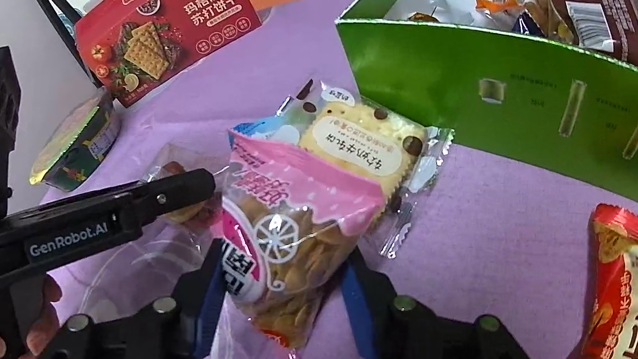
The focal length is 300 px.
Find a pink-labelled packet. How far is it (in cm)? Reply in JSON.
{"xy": [296, 213], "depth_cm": 10.1}
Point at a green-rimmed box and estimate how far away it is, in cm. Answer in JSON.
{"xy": [518, 77], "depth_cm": 8.3}
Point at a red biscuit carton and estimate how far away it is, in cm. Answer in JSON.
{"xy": [180, 4], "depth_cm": 31.0}
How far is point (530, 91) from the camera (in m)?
0.08
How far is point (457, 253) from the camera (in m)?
0.10
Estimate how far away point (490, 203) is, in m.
0.11
